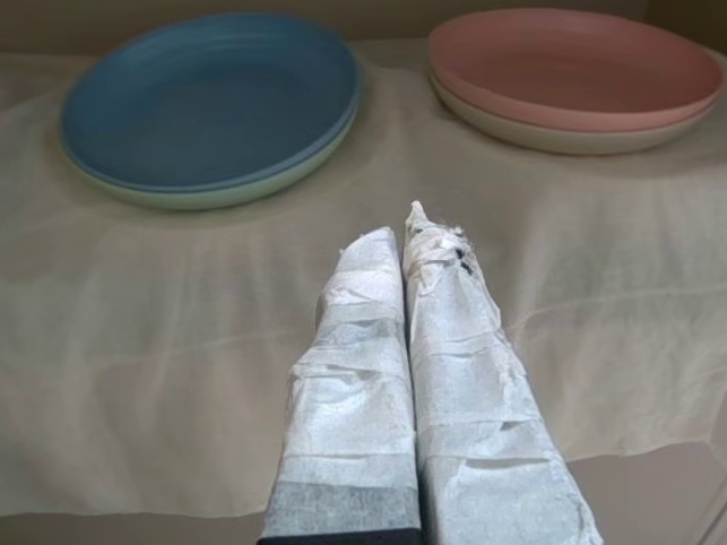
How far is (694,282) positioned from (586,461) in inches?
7.11

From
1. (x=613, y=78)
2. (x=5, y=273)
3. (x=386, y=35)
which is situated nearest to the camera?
(x=5, y=273)

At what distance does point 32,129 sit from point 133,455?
0.22 metres

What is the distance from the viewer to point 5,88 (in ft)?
1.66

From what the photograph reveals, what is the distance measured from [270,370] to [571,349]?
0.18 meters

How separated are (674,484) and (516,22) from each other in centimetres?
39.3

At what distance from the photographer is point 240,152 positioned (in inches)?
17.34

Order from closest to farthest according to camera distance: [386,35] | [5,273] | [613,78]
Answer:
[5,273], [613,78], [386,35]

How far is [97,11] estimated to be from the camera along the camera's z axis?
611 millimetres

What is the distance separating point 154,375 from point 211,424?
4.9cm

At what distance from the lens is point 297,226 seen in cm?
40.5

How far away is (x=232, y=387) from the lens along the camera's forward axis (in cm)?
42.4

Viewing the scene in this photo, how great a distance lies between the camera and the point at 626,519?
626mm

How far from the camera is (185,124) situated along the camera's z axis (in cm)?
46.7

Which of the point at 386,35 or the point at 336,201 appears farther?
the point at 386,35

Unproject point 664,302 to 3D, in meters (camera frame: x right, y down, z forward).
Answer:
(0.182, 0.018, 0.444)

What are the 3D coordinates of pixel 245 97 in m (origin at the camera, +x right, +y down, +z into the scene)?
(-0.078, -0.116, 0.486)

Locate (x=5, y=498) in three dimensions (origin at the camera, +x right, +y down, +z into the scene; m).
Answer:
(-0.234, 0.148, 0.463)

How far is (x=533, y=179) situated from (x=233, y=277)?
0.593 feet

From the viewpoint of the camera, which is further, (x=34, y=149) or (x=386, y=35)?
(x=386, y=35)

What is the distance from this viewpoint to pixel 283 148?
1.428 feet

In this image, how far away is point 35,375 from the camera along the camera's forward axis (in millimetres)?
405
